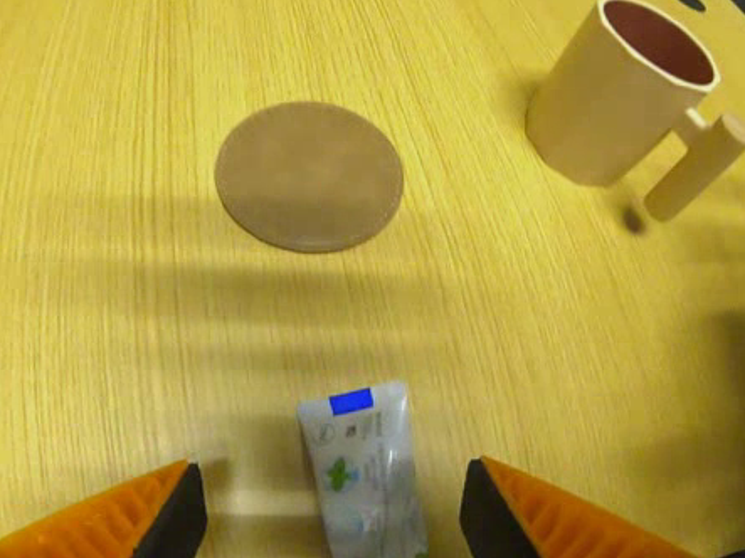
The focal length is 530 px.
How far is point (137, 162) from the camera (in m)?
0.236
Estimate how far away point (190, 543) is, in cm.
12.6
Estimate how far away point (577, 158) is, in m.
0.267
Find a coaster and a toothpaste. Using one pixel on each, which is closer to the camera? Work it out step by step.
Coaster: at (310, 177), depth ≈ 24.3 cm
Toothpaste: at (374, 543), depth ≈ 16.9 cm
Depths: 16.9 < 24.3
Answer: toothpaste
